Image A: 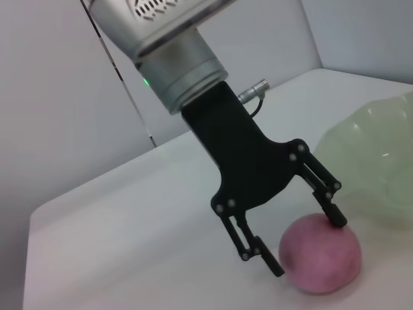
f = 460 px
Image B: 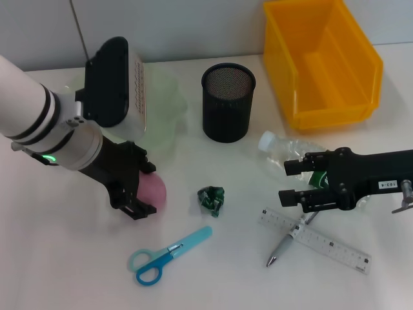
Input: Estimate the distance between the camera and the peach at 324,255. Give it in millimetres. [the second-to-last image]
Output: 363
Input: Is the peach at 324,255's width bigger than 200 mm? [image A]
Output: no
